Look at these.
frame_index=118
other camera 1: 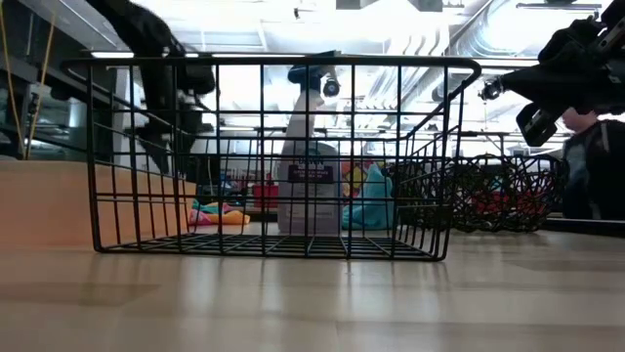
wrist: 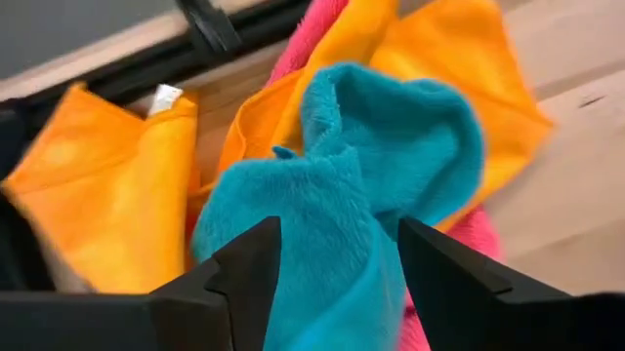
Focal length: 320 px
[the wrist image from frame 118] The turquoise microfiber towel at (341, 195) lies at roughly 14 centimetres from the camera.
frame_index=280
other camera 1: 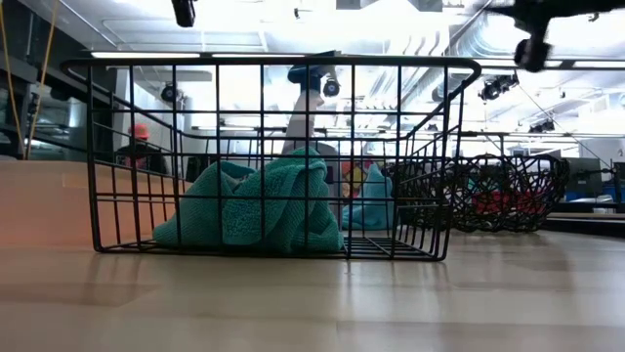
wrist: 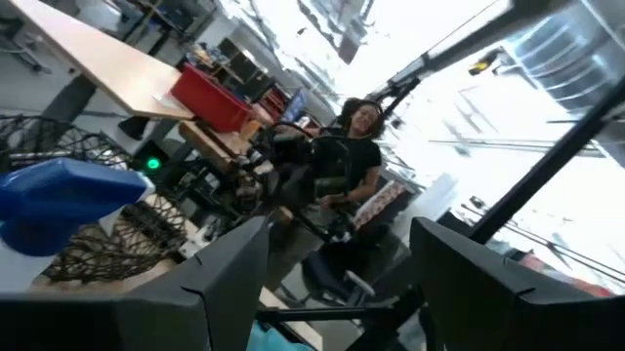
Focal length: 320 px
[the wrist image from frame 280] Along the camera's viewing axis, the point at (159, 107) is 154 centimetres out.
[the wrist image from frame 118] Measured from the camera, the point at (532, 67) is 20 centimetres away.
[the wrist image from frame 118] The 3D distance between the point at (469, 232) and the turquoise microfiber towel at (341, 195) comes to 10 centimetres.
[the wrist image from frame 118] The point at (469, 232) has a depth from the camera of 19 centimetres.
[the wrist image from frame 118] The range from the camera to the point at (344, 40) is 17 centimetres.
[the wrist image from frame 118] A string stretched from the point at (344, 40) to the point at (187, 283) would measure 15 centimetres.
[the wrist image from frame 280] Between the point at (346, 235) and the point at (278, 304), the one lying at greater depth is the point at (346, 235).
